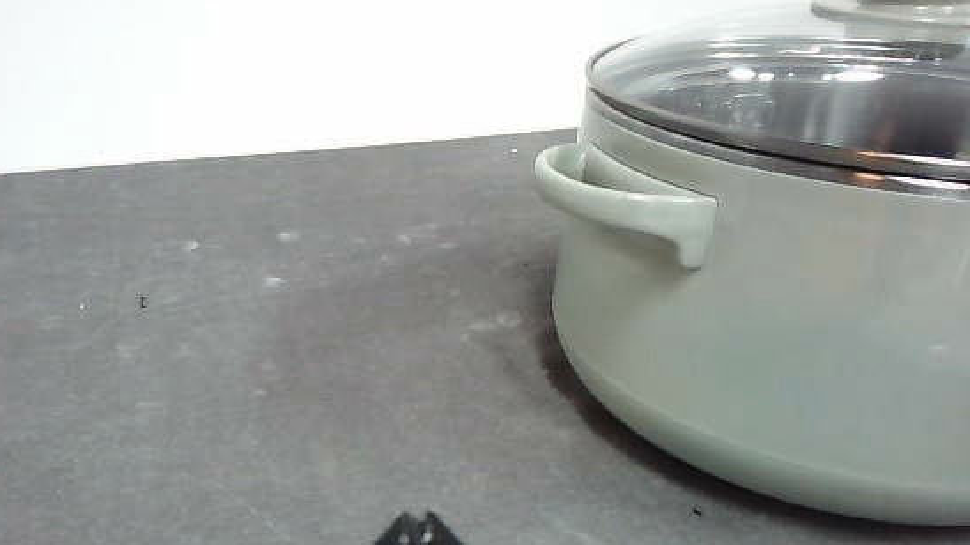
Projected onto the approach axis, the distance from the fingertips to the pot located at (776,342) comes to 13.4 cm.
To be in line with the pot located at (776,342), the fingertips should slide 11.6 cm to the right.
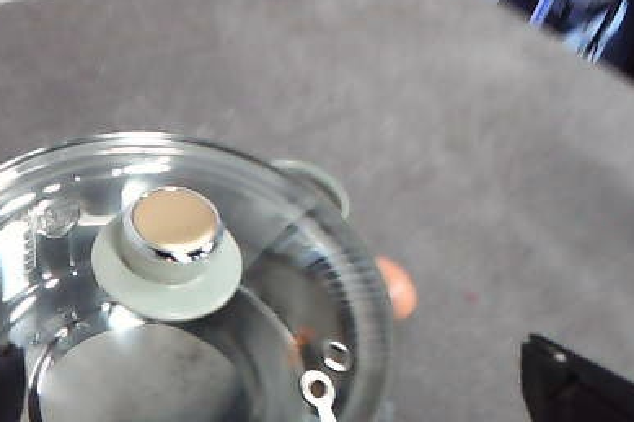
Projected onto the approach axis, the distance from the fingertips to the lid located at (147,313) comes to 18.0 cm.
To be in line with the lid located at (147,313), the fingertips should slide 5.7 cm to the left.
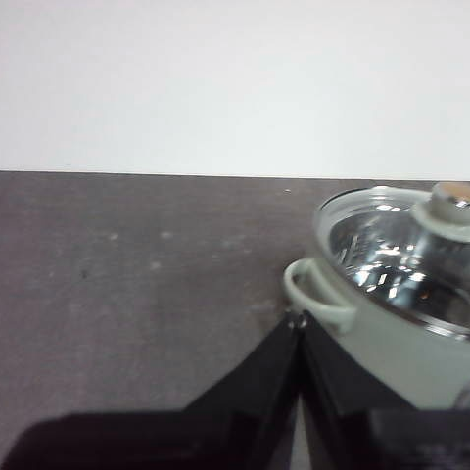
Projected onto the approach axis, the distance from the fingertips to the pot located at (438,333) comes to 14.8 cm.
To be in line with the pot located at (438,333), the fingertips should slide 9.6 cm to the right.
